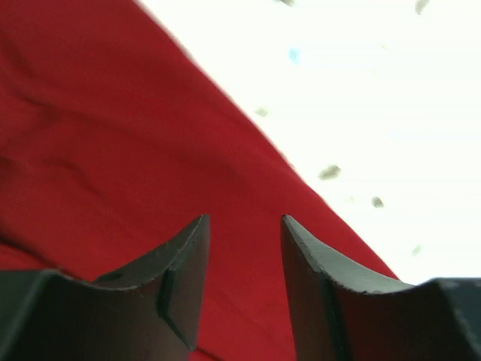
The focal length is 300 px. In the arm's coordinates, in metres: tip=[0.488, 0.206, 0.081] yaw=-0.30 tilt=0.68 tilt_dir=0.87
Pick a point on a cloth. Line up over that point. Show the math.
Cloth: at (124, 146)
Where the gripper would land: (217, 189)
Gap right in the picture ≈ -0.057 m
Gap up in the picture ≈ 0.033 m
Picture right, in the arm's axes = (cos(yaw), sin(yaw)) = (cos(-0.30), sin(-0.30)) = (0.955, -0.296)
Picture up, in the arm's axes = (-sin(yaw), cos(yaw)) = (0.296, 0.955)
Move = gap right * picture right + gap up * picture up = -0.057 * (0.955, -0.296) + 0.033 * (0.296, 0.955) = (-0.045, 0.048) m
Target = tip + move = (0.488, 0.206) + (-0.045, 0.048) = (0.443, 0.254) m
Length of the move = sqrt((-0.045)^2 + 0.048^2) = 0.066 m
Lined up before the move (within 0.02 m)? 0.066 >= 0.02, so no
